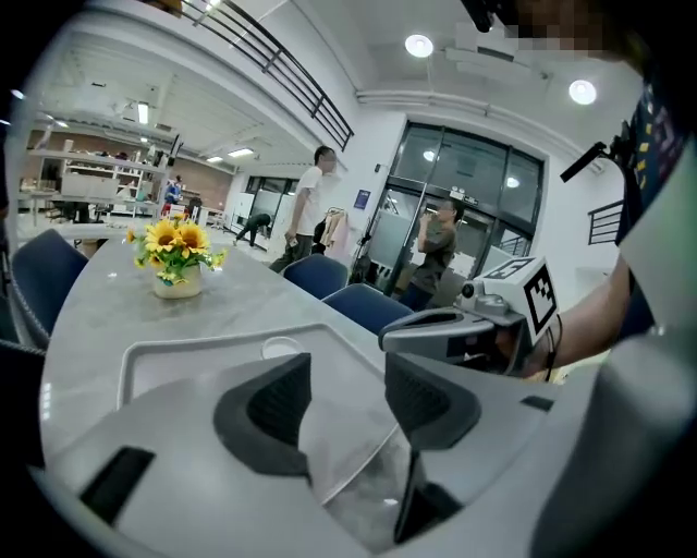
Tell me how far it is between point <322, 347> and point <379, 143>.
Options: 3.19 metres | 4.52 metres
4.52 metres
With point <460, 171> as zero, what's the depth of point <265, 250>?
Options: 1.91 metres | 12.13 metres | 3.54 metres | 6.55 metres
1.91 metres
Could you check which is nearer to the camera, point <386, 251> or point <322, 347>?
Options: point <386, 251> | point <322, 347>
point <322, 347>
Estimate the distance between the camera and point <358, 420>.
Options: 0.19 metres | 0.10 metres | 0.06 metres | 0.36 metres
0.19 metres
From where this photo was taken, how far away is point <386, 288>?
Options: 2.70 metres | 3.79 metres
3.79 metres
How far is point <386, 251> from point <358, 420>?
Options: 3.71 metres | 2.09 metres
3.71 metres
What is the depth value of point <379, 143>?
Options: 3.29 metres | 5.37 metres
3.29 metres
